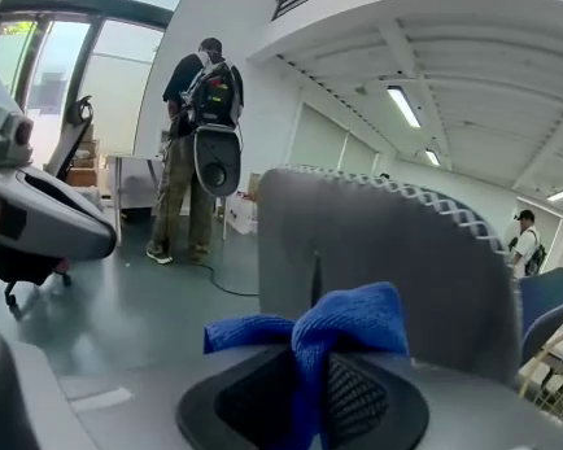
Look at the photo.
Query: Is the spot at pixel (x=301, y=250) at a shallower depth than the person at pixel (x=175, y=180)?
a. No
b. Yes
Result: b. Yes
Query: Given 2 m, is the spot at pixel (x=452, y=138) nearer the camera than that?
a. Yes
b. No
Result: b. No
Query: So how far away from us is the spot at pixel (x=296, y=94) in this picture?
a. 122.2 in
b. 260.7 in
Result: a. 122.2 in
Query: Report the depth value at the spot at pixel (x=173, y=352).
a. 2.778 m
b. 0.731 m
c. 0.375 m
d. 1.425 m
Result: b. 0.731 m
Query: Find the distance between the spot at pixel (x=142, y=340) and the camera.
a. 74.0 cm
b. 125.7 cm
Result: a. 74.0 cm
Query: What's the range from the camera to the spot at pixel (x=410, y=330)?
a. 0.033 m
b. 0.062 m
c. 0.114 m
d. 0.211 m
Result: c. 0.114 m
